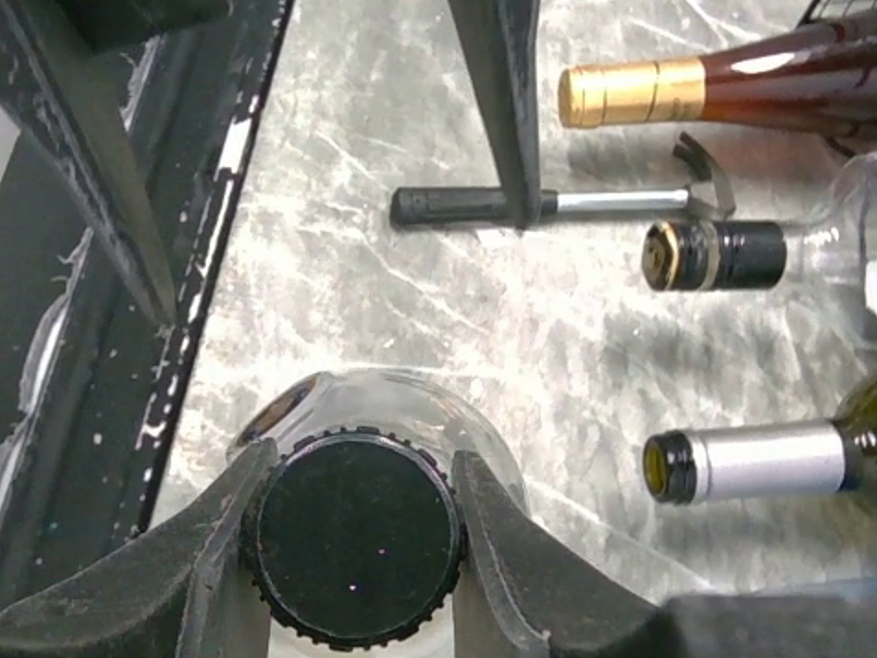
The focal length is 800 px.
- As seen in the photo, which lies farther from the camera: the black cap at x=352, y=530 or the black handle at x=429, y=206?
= black handle
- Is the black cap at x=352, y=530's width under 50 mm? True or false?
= true
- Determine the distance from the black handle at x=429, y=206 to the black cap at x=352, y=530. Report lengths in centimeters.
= 30.6
